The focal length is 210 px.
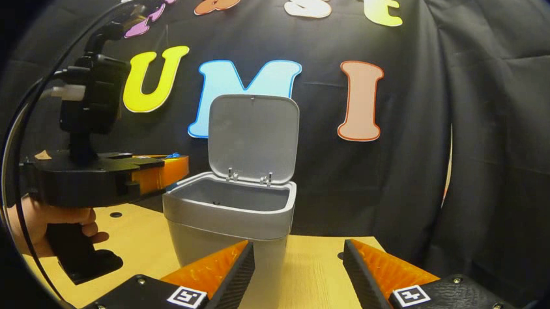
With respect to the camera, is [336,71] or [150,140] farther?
[150,140]

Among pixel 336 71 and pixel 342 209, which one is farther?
pixel 342 209

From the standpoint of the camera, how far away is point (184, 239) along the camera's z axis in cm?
26.9

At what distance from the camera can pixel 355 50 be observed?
585 millimetres

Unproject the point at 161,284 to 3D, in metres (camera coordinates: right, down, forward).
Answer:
(-0.056, 0.069, 0.068)

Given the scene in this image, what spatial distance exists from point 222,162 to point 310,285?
38.1 cm

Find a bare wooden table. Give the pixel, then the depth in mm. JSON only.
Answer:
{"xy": [309, 305], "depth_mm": 310}

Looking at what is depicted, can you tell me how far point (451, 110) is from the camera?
50.9cm

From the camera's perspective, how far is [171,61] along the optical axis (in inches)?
25.29

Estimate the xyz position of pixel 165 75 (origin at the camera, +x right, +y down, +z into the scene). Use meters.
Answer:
(-0.414, -0.326, 0.643)

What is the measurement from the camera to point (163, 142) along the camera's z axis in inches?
26.25

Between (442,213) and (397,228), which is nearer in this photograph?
(442,213)

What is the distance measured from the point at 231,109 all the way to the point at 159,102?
42.0 cm

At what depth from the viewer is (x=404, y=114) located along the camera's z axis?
605 mm

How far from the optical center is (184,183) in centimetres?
34.7

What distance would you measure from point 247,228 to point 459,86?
783mm

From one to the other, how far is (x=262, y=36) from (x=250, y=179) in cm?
55.4

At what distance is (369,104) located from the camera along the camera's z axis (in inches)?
23.74
